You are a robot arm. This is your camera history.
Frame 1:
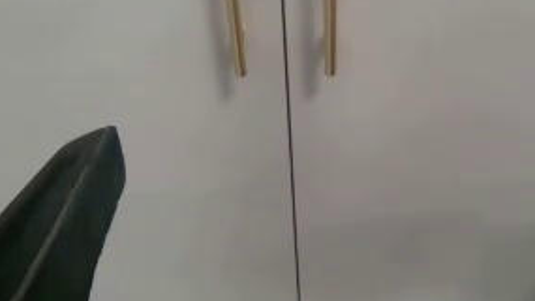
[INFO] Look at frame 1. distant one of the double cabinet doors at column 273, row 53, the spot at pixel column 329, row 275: the spot at pixel column 329, row 275
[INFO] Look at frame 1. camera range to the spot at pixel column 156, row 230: 717 mm
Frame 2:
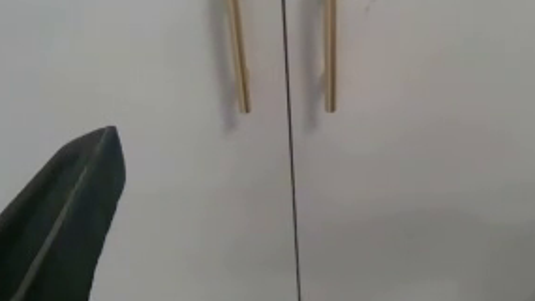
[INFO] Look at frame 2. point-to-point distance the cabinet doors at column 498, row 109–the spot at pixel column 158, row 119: 329 mm
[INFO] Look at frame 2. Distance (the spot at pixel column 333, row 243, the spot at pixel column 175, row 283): 228 mm
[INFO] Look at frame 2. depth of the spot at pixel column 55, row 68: 563 mm
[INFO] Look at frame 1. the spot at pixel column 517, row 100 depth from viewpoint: 576 mm
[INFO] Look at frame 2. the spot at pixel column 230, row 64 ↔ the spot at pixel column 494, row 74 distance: 242 mm
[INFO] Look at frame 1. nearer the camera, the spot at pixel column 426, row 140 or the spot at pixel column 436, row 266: the spot at pixel column 426, row 140
